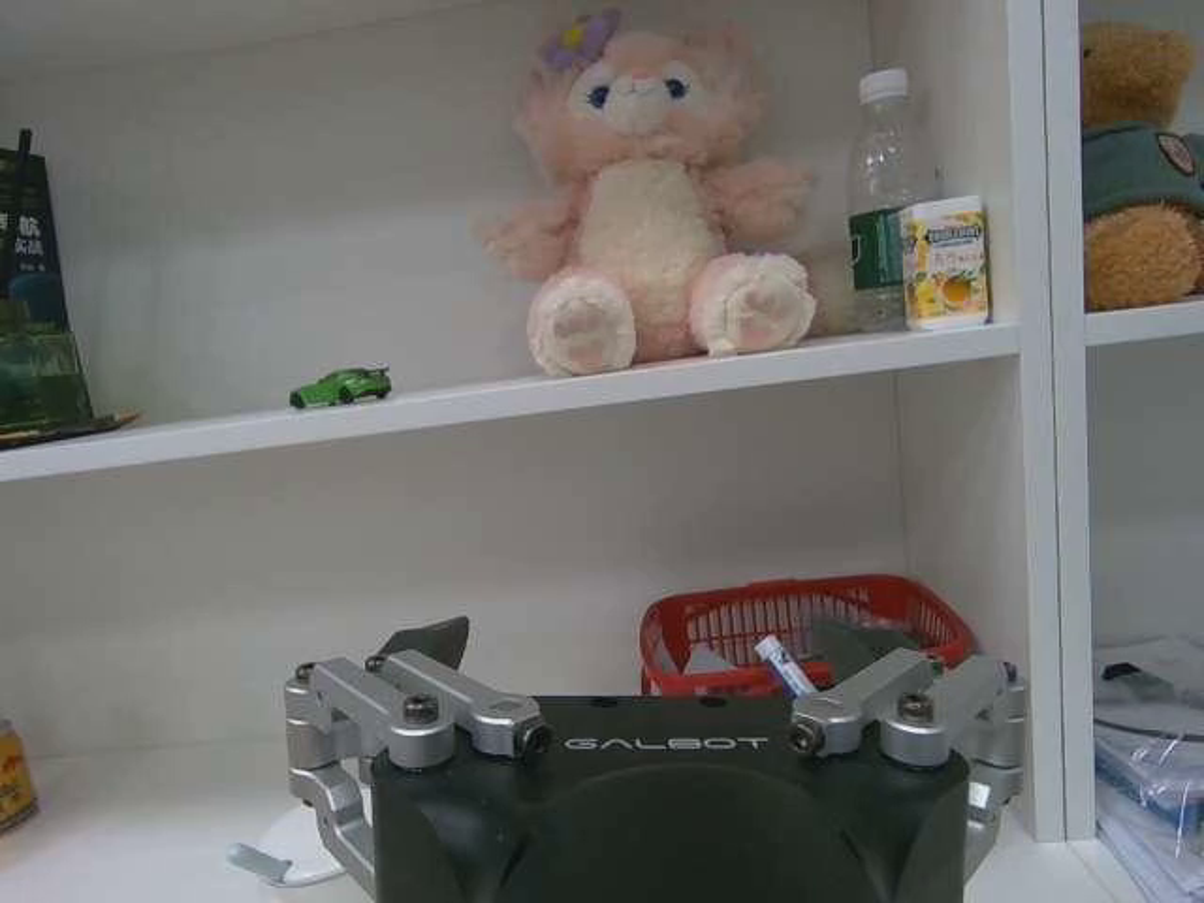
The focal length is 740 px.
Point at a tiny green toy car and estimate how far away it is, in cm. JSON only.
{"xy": [341, 388], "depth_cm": 52.8}
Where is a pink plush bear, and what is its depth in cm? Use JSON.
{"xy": [651, 189], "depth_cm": 53.7}
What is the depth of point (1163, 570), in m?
0.69
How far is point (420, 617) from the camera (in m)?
0.74
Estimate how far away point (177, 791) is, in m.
0.70
